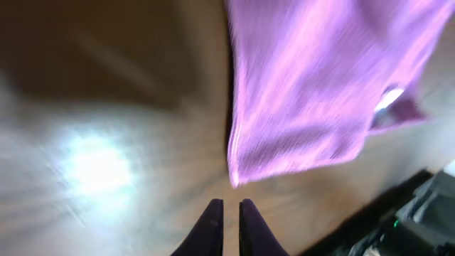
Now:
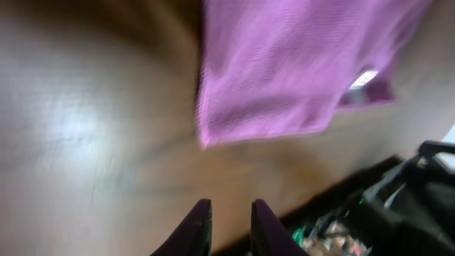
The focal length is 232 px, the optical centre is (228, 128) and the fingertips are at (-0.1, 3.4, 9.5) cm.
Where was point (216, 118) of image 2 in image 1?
[247, 157]
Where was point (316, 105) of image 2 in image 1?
[347, 132]
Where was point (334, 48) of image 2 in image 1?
[361, 76]
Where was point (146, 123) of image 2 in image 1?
[178, 170]
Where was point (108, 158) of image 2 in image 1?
[139, 209]
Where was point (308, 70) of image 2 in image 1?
[336, 100]
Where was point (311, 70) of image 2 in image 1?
[339, 100]
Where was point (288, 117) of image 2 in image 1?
[318, 149]
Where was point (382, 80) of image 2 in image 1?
[408, 97]
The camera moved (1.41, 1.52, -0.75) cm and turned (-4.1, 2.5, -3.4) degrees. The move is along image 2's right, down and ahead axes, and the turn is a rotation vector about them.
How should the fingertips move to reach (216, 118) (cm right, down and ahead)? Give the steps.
Match in image 1: (247, 157)
Lens distortion: small
Without the rotation = (247, 157) rotated by (4.1, -2.5, 3.4) degrees = (236, 141)
Shift in y = 141 − 118 = 23 px
Pixels from centre = 141 − 128 = 13 px
Depth = (focal length × move down − pixels from centre × move ahead) ÷ shift = (232 × 1.52 − 13 × (-0.75)) ÷ 23 = (352.64 − (-9.75)) ÷ 23 = 362.39 ÷ 23 = 15.8 cm
Right of the camera = (x − centre x) × depth ÷ focal length = (216 − 228) × 15.8 ÷ 232 = -0.8 cm
Down from the camera = (y − centre y) × depth ÷ focal length = (118 − 128) × 15.8 ÷ 232 = -0.7 cm
From the fingertips = (right, down, depth) − fingertips = (-0.8, -0.7, 15.8) − (-0.1, 3.4, 9.5) = (-0.7, -4.1, 6.3) cm
Between the fingers? no
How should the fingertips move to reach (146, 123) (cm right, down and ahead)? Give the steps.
Match in image 1: (178, 170)
Lens distortion: small
Without the rotation = (178, 170) rotated by (4.1, -2.5, 3.4) degrees = (166, 150)
Shift in y = 150 − 123 = 27 px
Pixels from centre = 150 − 128 = 22 px
Depth = (focal length × move down − pixels from centre × move ahead) ÷ shift = (232 × 1.52 − 22 × (-0.75)) ÷ 27 = (352.64 − (-16.5)) ÷ 27 = 369.14 ÷ 27 = 13.7 cm
Right of the camera = (x − centre x) × depth ÷ focal length = (146 − 228) × 13.7 ÷ 232 = -4.8 cm
Down from the camera = (y − centre y) × depth ÷ focal length = (123 − 128) × 13.7 ÷ 232 = -0.3 cm
From the fingertips = (right, down, depth) − fingertips = (-4.8, -0.3, 13.7) − (-0.1, 3.4, 9.5) = (-4.7, -3.7, 4.2) cm
Between the fingers? no
